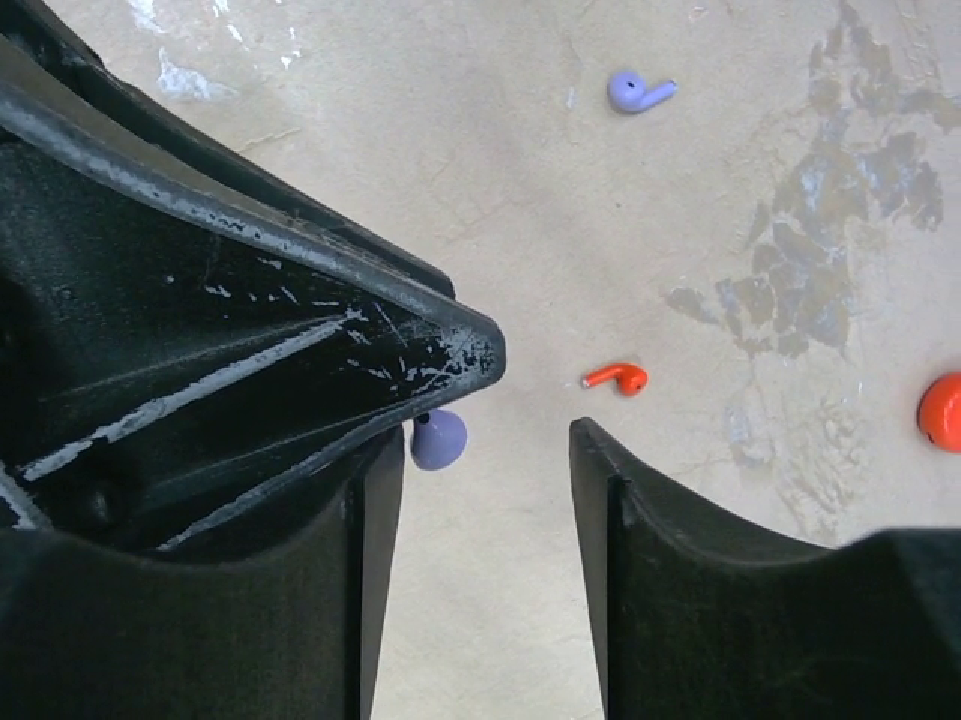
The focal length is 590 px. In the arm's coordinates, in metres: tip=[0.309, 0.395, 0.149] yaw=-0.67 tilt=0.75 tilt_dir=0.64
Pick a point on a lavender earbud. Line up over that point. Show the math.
Lavender earbud: at (439, 443)
Going straight down, the gripper lands at: (421, 353)
Error right in the image ≈ -0.012 m (as if seen from straight overhead; perspective puts the point's pixel right of the landing spot)
Error up in the image ≈ -0.001 m
Image right, in the arm's axes = (cos(yaw), sin(yaw)) = (cos(-0.67), sin(-0.67)) = (0.784, -0.621)
Image up, in the arm's axes = (-sin(yaw), cos(yaw)) = (0.621, 0.784)
Move = error right * image right + error up * image up = -0.012 * (0.784, -0.621) + (-0.001) * (0.621, 0.784) = (-0.010, 0.007) m
New position = tip + move = (0.309, 0.395) + (-0.010, 0.007) = (0.299, 0.402) m
Length of the move = sqrt((-0.010)^2 + 0.007^2) = 0.012 m
Lined up to begin with (within 0.02 m)? 0.012 < 0.02, so yes
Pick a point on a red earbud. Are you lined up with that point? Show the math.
Red earbud: at (632, 378)
Going straight down, the gripper lands at: (421, 353)
Error right in the image ≈ 0.103 m
Error up in the image ≈ -0.014 m
Image right, in the arm's axes = (cos(yaw), sin(yaw)) = (cos(-0.67), sin(-0.67)) = (0.784, -0.621)
Image up, in the arm's axes = (-sin(yaw), cos(yaw)) = (0.621, 0.784)
Move = error right * image right + error up * image up = 0.103 * (0.784, -0.621) + (-0.014) * (0.621, 0.784) = (0.072, -0.075) m
New position = tip + move = (0.309, 0.395) + (0.072, -0.075) = (0.381, 0.320) m
Length of the move = sqrt(0.072^2 + (-0.075)^2) = 0.104 m
Lined up (within 0.02 m)? 0.104 >= 0.02, so no
